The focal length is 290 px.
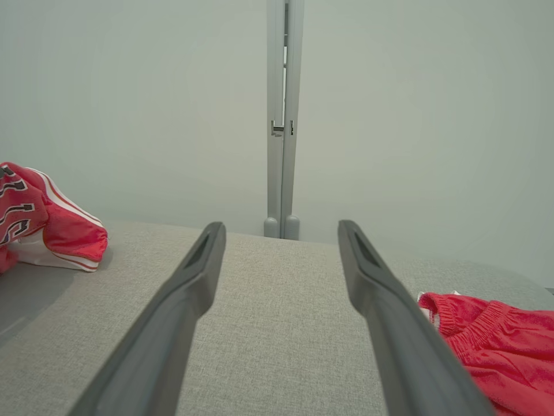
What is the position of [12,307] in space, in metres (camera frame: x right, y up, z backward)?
(-0.297, -0.112, -0.301)

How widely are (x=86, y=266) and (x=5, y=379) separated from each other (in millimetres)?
145

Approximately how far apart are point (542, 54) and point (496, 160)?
0.725ft

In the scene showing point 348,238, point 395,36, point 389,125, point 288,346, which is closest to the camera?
point 348,238

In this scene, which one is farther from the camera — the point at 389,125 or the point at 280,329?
the point at 389,125

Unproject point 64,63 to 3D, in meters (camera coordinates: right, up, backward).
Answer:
(-0.524, 0.357, -0.666)

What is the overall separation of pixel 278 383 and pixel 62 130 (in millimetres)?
856

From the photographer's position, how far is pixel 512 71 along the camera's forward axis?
56.0cm

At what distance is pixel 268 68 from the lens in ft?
2.021

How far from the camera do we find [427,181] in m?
0.683

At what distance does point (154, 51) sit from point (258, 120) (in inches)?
11.03

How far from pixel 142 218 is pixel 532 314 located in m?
0.861

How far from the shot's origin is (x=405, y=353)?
61mm

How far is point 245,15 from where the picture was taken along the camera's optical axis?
1.895 ft

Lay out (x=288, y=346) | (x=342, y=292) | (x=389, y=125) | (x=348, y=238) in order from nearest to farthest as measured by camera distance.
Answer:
(x=348, y=238)
(x=288, y=346)
(x=342, y=292)
(x=389, y=125)

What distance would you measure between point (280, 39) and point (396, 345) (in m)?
0.653

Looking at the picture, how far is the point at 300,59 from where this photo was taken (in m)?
0.604

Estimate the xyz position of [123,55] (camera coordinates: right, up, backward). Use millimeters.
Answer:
(-359, 355, -641)

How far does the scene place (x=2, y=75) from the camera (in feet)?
2.293

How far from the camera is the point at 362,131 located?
652mm

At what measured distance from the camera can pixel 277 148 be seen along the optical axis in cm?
69.2

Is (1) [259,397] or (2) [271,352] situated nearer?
(1) [259,397]

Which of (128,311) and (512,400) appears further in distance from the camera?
(128,311)
